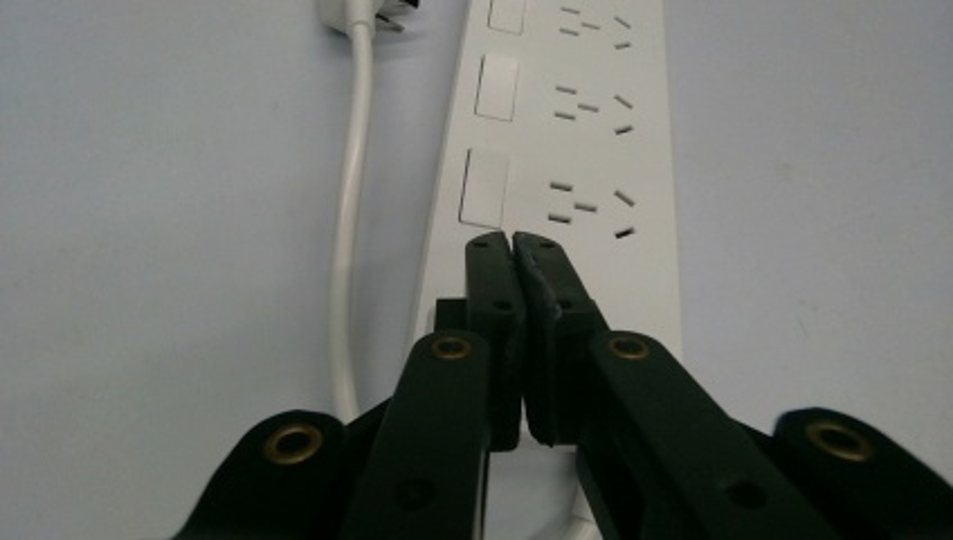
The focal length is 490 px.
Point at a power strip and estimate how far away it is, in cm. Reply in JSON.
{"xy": [585, 145], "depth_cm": 17.8}
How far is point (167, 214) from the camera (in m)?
0.17
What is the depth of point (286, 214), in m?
0.17
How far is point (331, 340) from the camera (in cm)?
14.4
